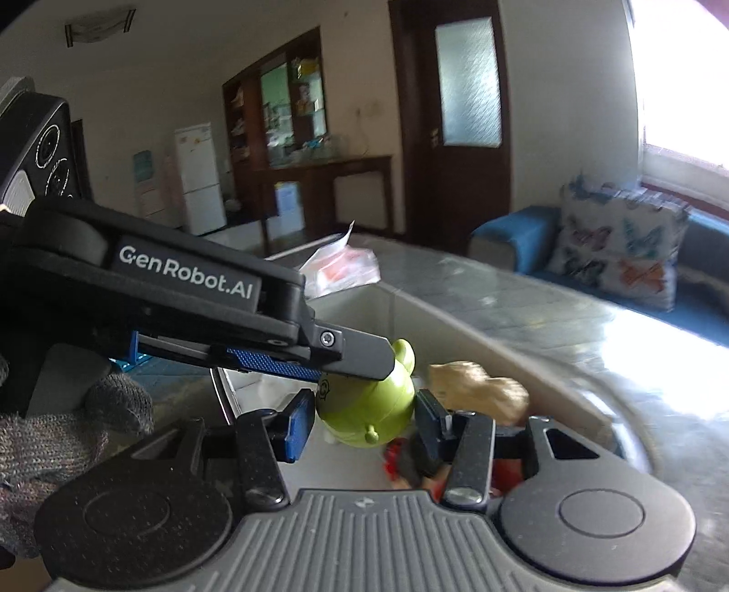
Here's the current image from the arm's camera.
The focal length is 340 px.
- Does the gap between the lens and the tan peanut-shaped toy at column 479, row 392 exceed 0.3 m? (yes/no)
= No
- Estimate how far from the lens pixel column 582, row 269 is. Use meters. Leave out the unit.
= 1.22
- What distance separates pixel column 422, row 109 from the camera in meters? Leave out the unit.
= 2.19
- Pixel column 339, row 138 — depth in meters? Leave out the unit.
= 2.62
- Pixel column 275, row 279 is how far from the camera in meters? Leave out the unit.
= 0.09
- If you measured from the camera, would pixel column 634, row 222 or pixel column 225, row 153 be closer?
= pixel column 634, row 222
